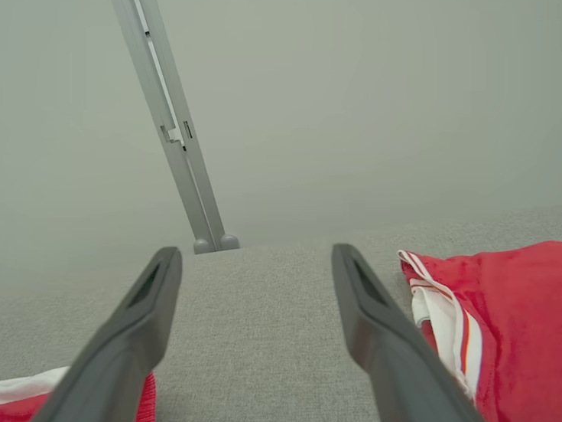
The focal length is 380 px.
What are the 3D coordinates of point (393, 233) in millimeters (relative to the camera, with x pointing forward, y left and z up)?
(467, -133, -28)

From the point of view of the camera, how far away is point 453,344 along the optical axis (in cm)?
23.6

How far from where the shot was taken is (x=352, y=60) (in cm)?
70.3

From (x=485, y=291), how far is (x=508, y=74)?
0.575 meters

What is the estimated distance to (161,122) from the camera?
0.762 m

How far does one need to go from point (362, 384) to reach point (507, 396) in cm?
8.7

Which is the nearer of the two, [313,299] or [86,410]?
[86,410]

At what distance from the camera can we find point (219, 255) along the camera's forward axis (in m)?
0.499

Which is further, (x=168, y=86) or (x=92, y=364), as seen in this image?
(x=168, y=86)

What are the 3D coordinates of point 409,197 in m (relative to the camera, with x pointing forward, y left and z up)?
(0.801, -0.259, 0.027)

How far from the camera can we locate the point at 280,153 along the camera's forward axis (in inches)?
30.56

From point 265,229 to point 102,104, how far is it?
435 millimetres

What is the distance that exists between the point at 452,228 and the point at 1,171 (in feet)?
3.058

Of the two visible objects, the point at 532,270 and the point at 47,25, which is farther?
the point at 47,25

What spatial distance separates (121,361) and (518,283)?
0.970ft

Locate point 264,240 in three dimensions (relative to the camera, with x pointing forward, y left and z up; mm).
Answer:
(859, 40, -68)

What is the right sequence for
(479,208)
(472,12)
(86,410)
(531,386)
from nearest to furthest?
(86,410) < (531,386) < (472,12) < (479,208)

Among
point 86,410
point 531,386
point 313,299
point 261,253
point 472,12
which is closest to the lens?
point 86,410

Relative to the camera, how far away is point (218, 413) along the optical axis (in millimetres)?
260

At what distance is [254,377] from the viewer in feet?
0.933

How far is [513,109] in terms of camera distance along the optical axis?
2.390 feet

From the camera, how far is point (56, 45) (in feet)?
2.328

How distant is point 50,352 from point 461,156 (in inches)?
29.61
